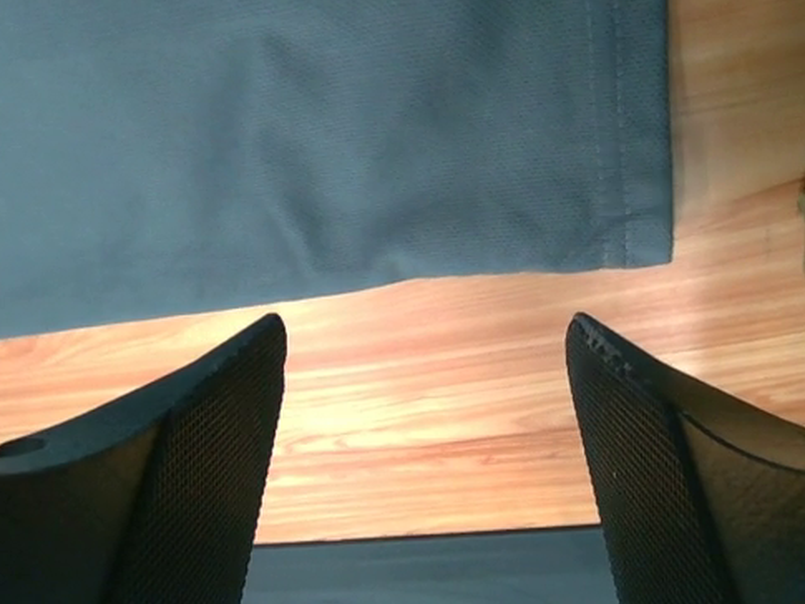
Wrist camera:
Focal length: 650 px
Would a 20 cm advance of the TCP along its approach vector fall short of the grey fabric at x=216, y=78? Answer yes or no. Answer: No.
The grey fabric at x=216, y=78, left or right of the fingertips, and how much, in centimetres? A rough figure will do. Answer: left 6
